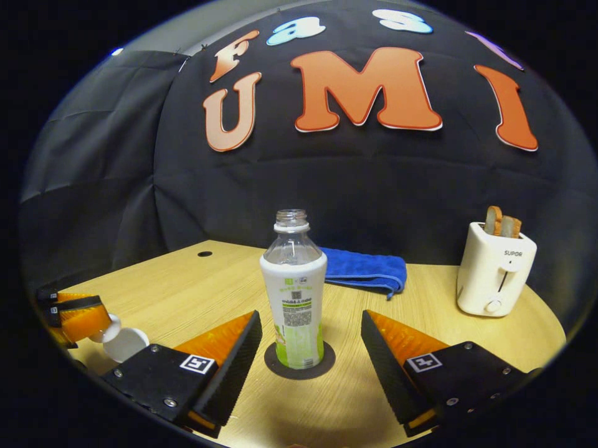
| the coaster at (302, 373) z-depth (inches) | 7 |
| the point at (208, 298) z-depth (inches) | 14 |
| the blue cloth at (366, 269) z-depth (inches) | 15 |
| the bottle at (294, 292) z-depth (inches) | 6 |
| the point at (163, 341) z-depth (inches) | 9 |
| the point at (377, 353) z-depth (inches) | 3 |
